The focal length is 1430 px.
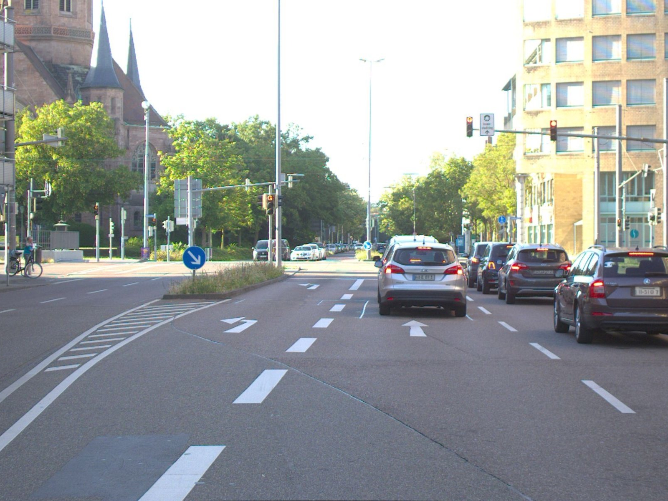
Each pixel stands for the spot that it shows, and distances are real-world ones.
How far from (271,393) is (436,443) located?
3.29 meters

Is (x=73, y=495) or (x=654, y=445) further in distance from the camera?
(x=654, y=445)

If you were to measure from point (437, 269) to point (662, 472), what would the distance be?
1869 cm

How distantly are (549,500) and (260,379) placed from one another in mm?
6771

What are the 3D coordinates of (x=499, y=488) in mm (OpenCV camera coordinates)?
(976, 1397, 8480)

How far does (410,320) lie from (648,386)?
11.9m

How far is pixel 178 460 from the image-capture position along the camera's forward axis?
948cm

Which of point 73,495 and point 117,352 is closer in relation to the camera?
point 73,495

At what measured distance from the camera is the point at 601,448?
10.3m

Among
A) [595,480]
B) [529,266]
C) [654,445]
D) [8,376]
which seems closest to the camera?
[595,480]

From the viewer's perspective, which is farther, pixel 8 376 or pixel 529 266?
pixel 529 266

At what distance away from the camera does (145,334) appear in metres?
21.9

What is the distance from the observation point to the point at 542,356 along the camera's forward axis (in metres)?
18.5

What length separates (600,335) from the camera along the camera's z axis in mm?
21145

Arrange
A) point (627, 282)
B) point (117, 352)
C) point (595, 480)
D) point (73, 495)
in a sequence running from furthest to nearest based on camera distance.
point (627, 282) → point (117, 352) → point (595, 480) → point (73, 495)

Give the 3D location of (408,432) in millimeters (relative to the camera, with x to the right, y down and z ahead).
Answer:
(577, 1386, 10993)

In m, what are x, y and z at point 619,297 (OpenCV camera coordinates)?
(4.08, 0.66, 20.49)

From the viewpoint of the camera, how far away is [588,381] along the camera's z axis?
1533 centimetres

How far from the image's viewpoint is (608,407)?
12.9 metres

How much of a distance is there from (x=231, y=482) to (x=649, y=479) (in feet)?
8.67

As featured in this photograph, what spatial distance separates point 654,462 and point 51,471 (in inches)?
159

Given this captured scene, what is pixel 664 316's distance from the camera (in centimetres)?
2037

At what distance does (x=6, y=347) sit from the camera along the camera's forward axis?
19.5 metres
